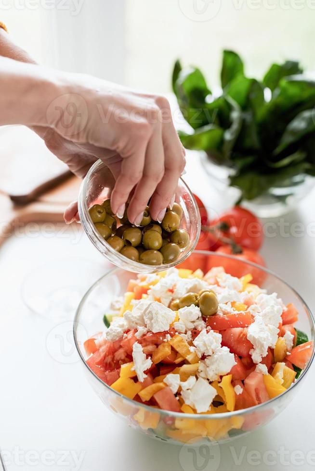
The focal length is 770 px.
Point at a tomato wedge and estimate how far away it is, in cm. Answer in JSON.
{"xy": [229, 320], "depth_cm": 73.4}
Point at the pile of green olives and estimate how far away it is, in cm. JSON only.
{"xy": [142, 236], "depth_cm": 73.7}
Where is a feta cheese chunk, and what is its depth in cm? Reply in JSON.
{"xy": [261, 338], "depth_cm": 71.0}
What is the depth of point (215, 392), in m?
0.682
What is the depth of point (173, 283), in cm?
78.7
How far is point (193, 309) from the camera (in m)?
0.735
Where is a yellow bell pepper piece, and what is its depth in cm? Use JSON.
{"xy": [228, 391], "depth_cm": 68.5}
